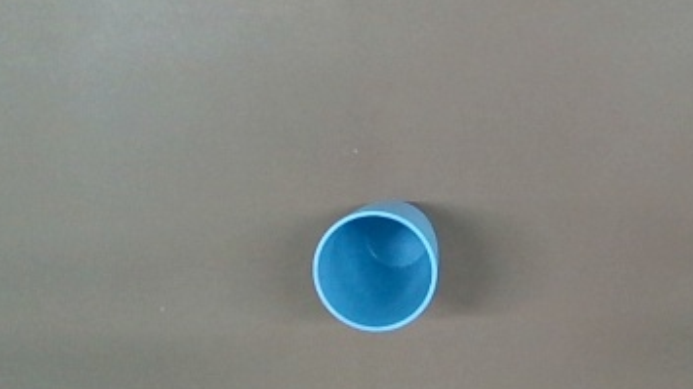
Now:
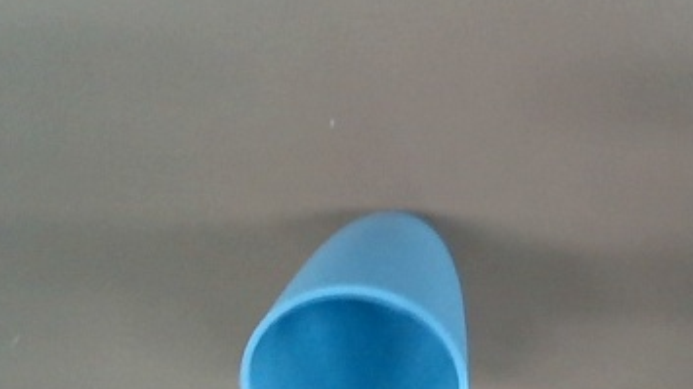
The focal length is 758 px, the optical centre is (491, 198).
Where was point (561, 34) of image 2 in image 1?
[482, 87]
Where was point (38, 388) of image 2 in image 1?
[174, 342]
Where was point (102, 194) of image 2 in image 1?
[219, 206]
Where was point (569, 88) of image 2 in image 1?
[490, 118]
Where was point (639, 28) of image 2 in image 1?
[526, 79]
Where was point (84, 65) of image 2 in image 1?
[211, 129]
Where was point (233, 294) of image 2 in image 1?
[298, 265]
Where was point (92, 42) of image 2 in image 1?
[216, 115]
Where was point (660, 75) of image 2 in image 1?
[542, 105]
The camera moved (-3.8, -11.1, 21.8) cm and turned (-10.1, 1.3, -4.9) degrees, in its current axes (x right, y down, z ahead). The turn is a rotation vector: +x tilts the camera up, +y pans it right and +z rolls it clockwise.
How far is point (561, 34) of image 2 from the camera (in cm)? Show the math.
Match in image 1: (482, 87)
Lens distortion: small
Corrected for the turn = (482, 87) rotated by (10.1, -1.3, 4.9) degrees = (480, -56)
Shift in y = -56 - 34 = -90 px
Pixels from centre = -56 - 198 = -254 px
Depth = (focal length * move down - pixels from centre * move ahead) / shift = (758 * (-11.1) - (-254) * 21.8) / (-90) = (-8413.8 - (-5537.2)) / (-90) = -2876.6 / (-90) = 32.0 cm
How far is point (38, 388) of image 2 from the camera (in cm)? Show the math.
Match in image 1: (174, 342)
Lens distortion: small
Corrected for the turn = (174, 342) rotated by (10.1, -1.3, 4.9) degrees = (153, 180)
Shift in y = 180 - 388 = -208 px
Pixels from centre = 180 - 198 = -18 px
Depth = (focal length * move down - pixels from centre * move ahead) / shift = (758 * (-11.1) - (-18) * 21.8) / (-208) = (-8413.8 - (-392.4)) / (-208) = -8021.4 / (-208) = 38.6 cm
